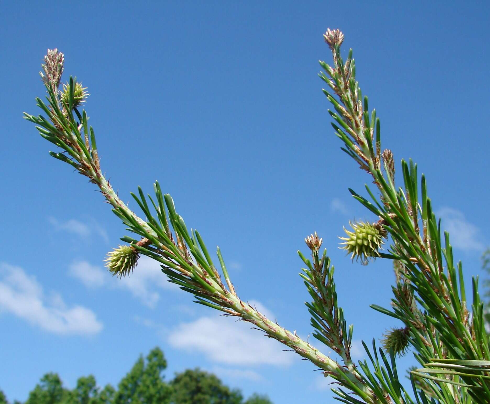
Could you tell me the width of the immature cone at (x=363, y=240), in centimetres? -> about 1.6 centimetres
